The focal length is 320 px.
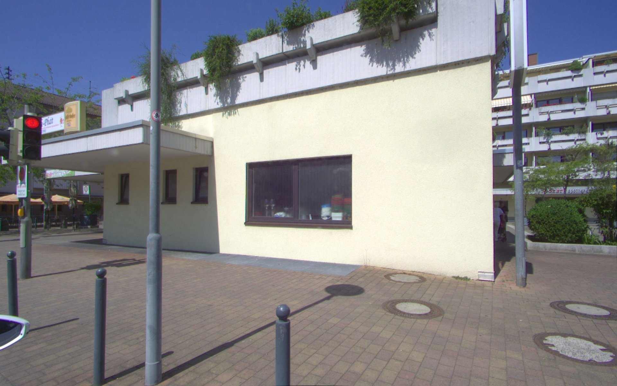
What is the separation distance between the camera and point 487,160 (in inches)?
224

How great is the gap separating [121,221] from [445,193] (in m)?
10.2

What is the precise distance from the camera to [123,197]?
10910 millimetres

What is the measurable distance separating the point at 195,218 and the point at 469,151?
7.16 m

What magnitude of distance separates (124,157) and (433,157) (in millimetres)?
8660

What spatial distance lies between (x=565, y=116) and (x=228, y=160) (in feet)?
110

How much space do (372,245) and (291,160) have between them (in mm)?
2750

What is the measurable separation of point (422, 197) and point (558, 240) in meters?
6.92

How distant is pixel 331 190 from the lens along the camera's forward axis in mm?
7224

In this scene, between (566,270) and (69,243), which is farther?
(69,243)

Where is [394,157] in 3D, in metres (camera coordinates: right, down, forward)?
(1.76, -0.82, 6.46)

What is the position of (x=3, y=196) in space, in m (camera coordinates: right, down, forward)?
(-26.18, -0.24, 27.01)

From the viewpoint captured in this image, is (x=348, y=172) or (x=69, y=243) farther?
(x=69, y=243)

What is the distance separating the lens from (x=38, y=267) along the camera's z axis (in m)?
6.82

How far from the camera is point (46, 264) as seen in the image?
725cm

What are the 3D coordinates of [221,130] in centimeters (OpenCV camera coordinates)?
(-240, -183, 872)

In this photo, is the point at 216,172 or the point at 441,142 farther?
the point at 216,172

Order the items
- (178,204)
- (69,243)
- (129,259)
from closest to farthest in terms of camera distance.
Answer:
(129,259)
(178,204)
(69,243)

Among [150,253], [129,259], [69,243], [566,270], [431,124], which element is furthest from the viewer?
[69,243]

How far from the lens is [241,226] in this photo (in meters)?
8.30

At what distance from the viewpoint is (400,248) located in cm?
635

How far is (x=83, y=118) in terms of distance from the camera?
8.39 m

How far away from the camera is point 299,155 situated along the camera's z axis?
7542 millimetres
